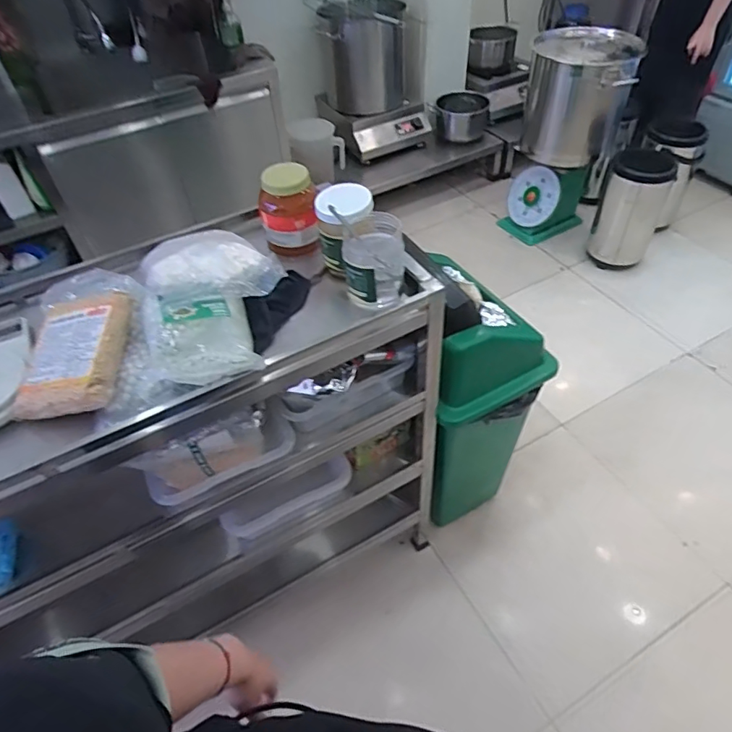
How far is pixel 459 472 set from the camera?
137.3cm

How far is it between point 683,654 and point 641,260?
152.5cm

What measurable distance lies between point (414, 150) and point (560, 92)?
0.812 meters

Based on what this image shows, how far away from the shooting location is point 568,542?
1463 mm

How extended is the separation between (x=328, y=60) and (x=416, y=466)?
6.909 ft

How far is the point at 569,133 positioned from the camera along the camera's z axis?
2.105m

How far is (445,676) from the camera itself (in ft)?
4.260

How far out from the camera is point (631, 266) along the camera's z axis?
222.5 centimetres

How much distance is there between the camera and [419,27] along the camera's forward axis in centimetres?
243.0

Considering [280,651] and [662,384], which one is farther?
[662,384]

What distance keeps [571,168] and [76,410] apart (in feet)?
6.895

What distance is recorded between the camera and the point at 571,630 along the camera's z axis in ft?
4.418

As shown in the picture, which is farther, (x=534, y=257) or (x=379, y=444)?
(x=534, y=257)

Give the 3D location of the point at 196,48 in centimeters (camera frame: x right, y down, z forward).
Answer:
(-67.0, -125.2, 209.0)

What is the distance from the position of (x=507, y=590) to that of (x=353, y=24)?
2.248 m

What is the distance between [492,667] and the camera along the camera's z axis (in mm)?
1303

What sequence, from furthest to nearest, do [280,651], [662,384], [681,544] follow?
[662,384] > [681,544] > [280,651]

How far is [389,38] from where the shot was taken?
234.2 centimetres

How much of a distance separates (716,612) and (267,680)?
4.190ft

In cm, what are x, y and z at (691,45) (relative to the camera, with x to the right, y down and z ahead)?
(129.9, -128.2, 211.5)

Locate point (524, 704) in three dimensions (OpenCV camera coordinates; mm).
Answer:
(371, 793, 1242)

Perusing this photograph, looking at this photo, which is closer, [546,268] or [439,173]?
[546,268]

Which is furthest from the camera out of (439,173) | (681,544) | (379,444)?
(439,173)
